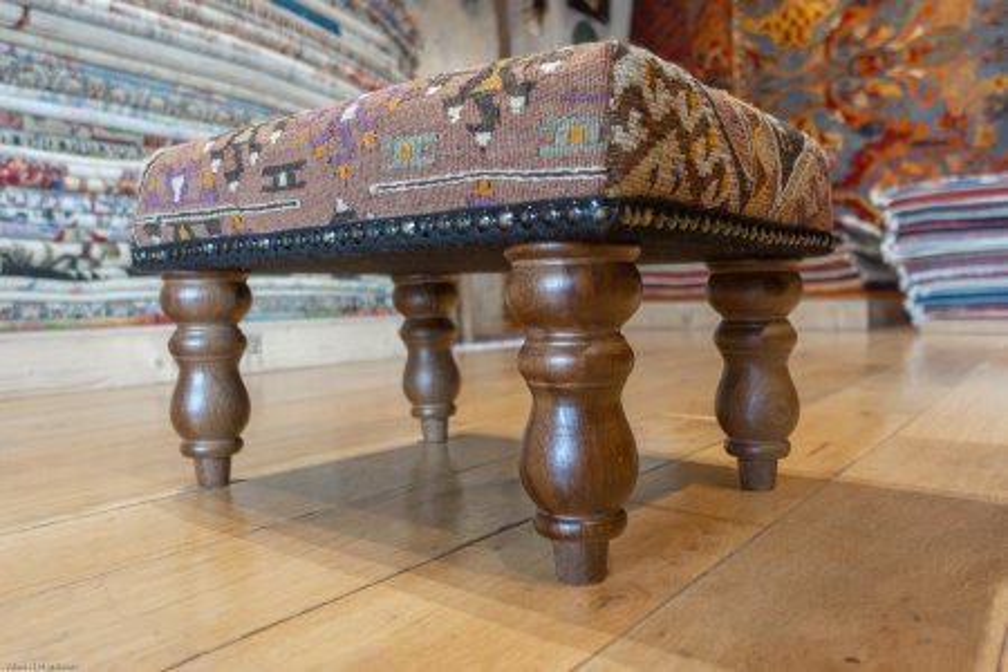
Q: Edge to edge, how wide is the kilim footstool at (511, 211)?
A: 38.2 cm.
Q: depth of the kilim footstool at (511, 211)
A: 81.7 cm.
